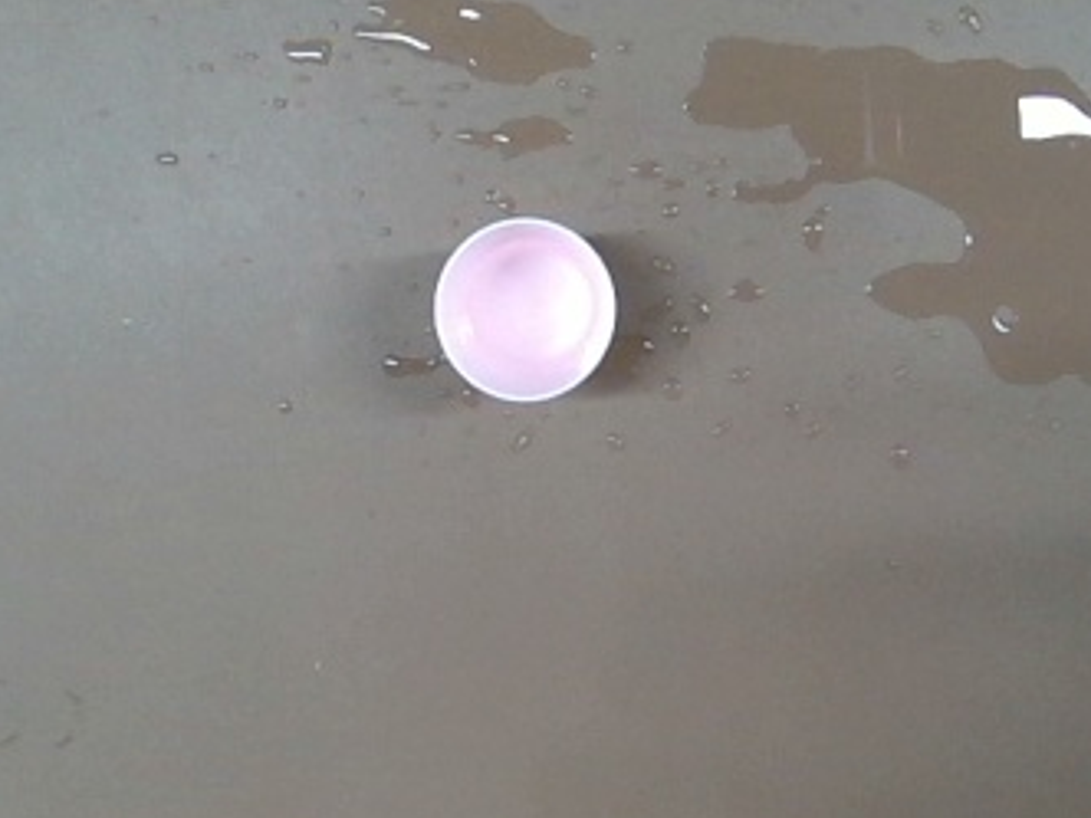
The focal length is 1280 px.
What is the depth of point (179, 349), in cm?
62.1
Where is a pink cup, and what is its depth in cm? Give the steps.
Position in the image: (524, 297)
Edge pixels: (524, 218), (524, 402)
Apparent size = 402 − 218 = 184 px
Actual size ≈ 8.0 cm
Depth = focal length × actual size ÷ apparent size = 1280 × 8.0 ÷ 184 = 55.7 cm
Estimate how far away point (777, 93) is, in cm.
60.1
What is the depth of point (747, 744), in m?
0.663
